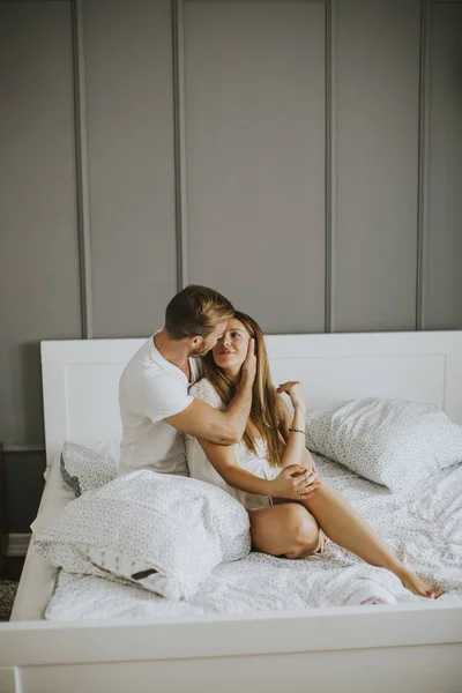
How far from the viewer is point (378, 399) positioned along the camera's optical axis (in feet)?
10.3

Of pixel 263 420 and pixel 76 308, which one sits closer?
pixel 263 420

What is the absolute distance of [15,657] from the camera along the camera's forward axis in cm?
148

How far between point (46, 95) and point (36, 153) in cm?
24

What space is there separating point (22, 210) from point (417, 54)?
1.81 meters

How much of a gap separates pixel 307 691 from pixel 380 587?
31 centimetres

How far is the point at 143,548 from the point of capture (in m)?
1.79

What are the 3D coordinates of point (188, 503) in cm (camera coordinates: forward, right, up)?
(193, -11, -39)

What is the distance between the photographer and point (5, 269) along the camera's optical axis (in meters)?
3.22

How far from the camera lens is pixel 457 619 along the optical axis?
153 centimetres

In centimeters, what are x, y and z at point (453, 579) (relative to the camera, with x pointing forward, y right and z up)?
(192, 56, -58)

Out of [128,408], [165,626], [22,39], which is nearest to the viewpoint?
[165,626]

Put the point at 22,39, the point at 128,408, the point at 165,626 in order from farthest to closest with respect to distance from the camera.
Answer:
the point at 22,39
the point at 128,408
the point at 165,626

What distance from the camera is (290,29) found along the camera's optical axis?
10.6 feet

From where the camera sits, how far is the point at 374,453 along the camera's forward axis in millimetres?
2703

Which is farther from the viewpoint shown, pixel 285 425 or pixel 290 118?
pixel 290 118

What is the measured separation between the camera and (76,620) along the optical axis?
5.00 feet

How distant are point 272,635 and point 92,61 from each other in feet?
8.17

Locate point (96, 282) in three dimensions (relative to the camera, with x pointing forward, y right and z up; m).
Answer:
(3.27, -0.57, 0.27)

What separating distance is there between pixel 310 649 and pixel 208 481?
727mm

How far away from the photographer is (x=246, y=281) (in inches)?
132

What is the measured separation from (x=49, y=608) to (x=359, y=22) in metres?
2.68

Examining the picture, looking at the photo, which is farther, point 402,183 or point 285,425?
point 402,183
